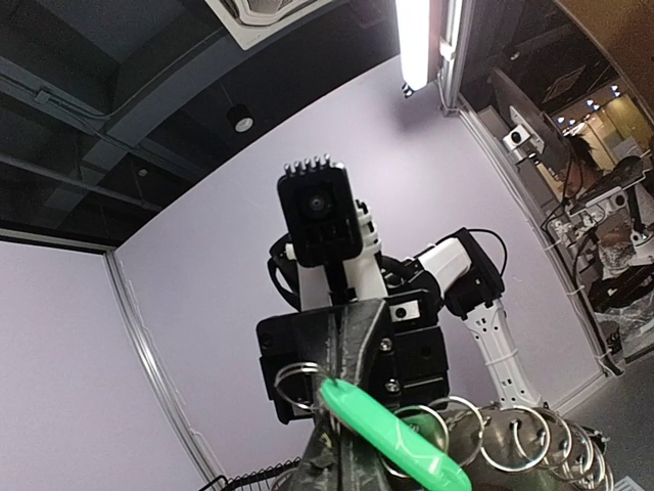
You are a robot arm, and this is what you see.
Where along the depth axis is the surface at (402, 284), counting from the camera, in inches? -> 11.6 inches
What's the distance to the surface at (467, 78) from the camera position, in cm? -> 72.1 centimetres
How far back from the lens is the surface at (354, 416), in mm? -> 79 millimetres
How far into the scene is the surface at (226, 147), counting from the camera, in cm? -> 311.2 centimetres
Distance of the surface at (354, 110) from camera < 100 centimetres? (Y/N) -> Y
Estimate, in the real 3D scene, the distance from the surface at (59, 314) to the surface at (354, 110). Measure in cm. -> 87.5 centimetres
